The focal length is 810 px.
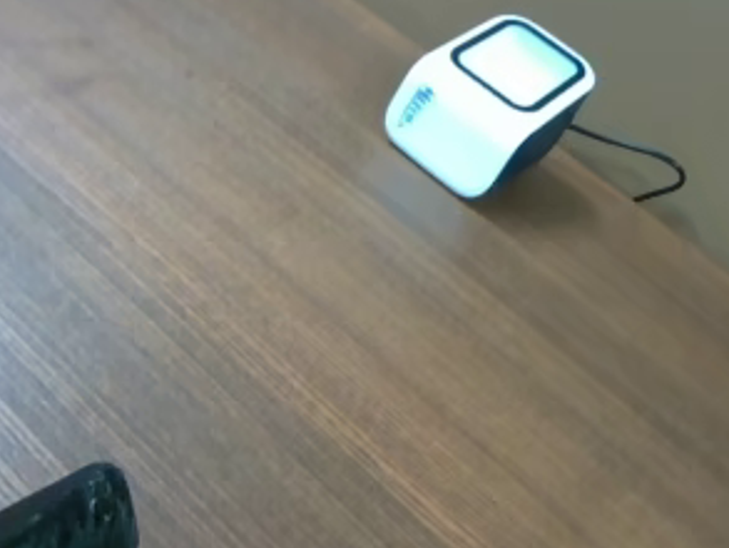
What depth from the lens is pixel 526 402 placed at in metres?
0.396

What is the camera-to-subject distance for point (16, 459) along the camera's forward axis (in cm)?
28.9

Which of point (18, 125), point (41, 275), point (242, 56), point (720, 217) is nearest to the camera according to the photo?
point (41, 275)

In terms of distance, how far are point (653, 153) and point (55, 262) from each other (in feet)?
1.467

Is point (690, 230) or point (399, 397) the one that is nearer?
point (399, 397)

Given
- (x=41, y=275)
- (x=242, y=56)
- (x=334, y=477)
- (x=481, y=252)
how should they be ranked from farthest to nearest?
(x=242, y=56) → (x=481, y=252) → (x=41, y=275) → (x=334, y=477)

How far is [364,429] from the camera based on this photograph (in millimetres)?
347

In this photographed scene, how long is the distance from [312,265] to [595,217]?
0.836 feet

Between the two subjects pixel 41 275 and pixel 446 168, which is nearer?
pixel 41 275

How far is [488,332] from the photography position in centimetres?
42.6

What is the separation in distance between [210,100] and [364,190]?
10.5 cm

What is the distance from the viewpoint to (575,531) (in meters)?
0.344

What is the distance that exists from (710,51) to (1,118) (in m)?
0.463

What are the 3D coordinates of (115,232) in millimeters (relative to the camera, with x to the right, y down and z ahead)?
(-107, -19, 383)

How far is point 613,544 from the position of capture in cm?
34.5

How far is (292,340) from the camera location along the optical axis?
37.2 centimetres

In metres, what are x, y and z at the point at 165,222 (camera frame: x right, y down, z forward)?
(-0.090, -0.025, 0.401)

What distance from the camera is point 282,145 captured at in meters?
0.491

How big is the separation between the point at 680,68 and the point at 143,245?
418 mm

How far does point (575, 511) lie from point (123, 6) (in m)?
0.416

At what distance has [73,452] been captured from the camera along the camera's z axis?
0.298 metres

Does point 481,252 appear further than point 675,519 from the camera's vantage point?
Yes

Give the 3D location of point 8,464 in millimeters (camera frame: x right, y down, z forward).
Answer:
(-110, 59, 287)
